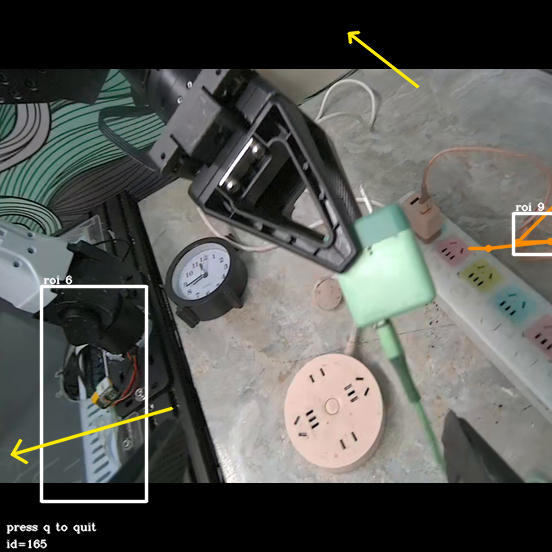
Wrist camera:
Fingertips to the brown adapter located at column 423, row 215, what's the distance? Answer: The brown adapter located at column 423, row 215 is located 34.8 cm from the end effector's fingertips.
